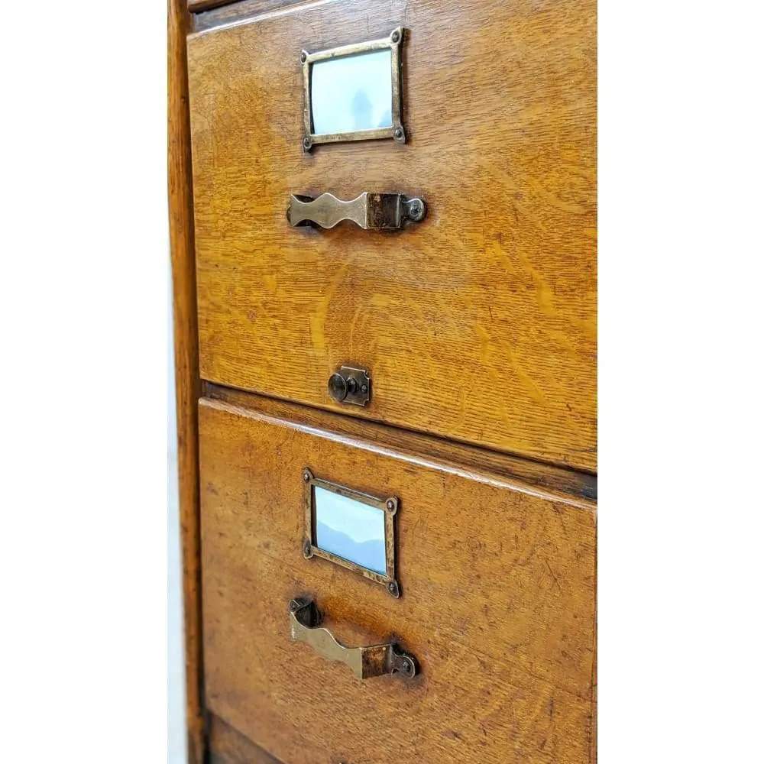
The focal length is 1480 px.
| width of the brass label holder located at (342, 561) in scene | 0.069 metres |
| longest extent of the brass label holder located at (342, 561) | 0.102 metres |
